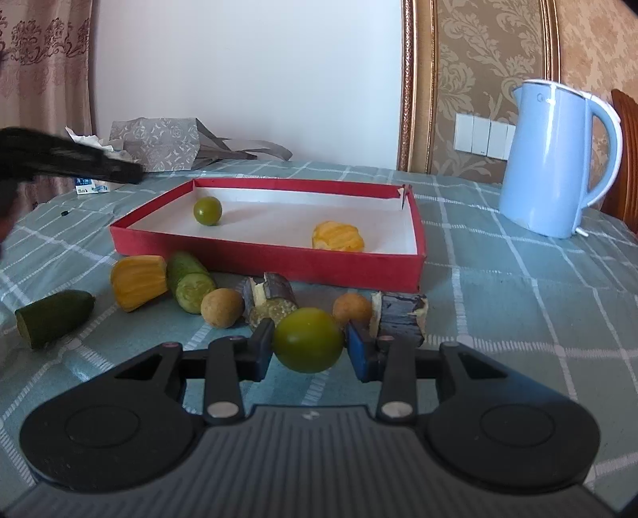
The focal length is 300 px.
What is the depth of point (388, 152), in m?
0.759
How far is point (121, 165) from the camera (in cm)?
18.0
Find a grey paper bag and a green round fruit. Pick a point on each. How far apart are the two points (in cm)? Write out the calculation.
Grey paper bag: pixel (162, 144), depth: about 58.6 cm
Green round fruit: pixel (309, 338), depth: about 12.1 cm
Gap across the image: about 43.5 cm
Depth gap = 58.6 - 12.1 = 46.5 cm
Distance = sqrt(gap across the image^2 + depth gap^2) = sqrt(43.5^2 + 46.5^2) = 63.7 cm
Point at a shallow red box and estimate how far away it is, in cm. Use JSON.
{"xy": [269, 220], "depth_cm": 35.8}
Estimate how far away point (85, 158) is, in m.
0.145
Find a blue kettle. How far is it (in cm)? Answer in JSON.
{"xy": [546, 195], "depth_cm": 32.9}
